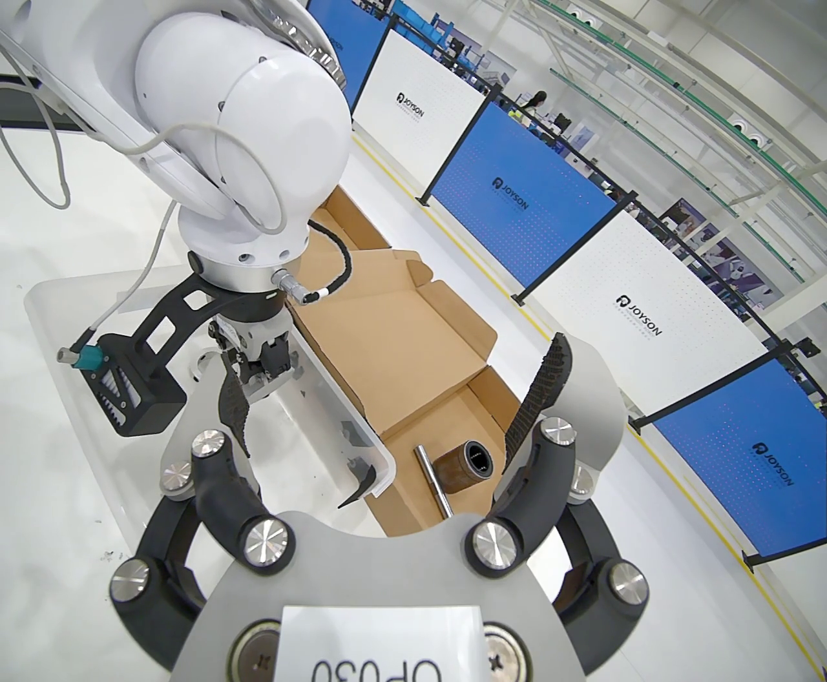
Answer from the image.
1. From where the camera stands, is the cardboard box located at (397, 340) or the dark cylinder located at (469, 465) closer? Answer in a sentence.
The dark cylinder is closer to the camera.
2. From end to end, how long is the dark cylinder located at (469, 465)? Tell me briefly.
Roughly 74 mm.
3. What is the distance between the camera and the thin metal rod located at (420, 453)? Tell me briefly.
Close to 432 mm.
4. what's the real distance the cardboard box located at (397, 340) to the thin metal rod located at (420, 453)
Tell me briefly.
Around 167 mm.
